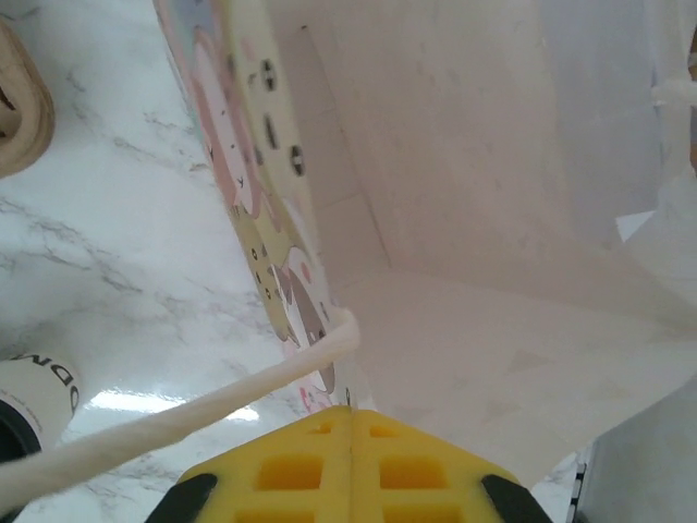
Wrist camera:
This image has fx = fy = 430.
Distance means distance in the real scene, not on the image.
- Distance between the point at (50,180) and the point at (194,227) please
- 10.5 cm
- What's the depth to the point at (428,246)?
- 32.1 cm
- Determine whether the point at (194,227) is located at a distance greater than 15 cm from the camera. (yes/no)
- yes
- quick q: the point at (171,377) farther from cam than the point at (17,415)? (yes/no)
- yes
- quick q: the point at (121,321) under 20 cm from the cam? (yes/no)
- no
- please estimate depth for the point at (35,375)
- 27.5 cm
- For the log: distance between the point at (35,375) and the point at (17,415)?
- 5.4 cm
- Please verify whether the lens is less than 68 cm from the point at (50,180). (yes/no)
- yes
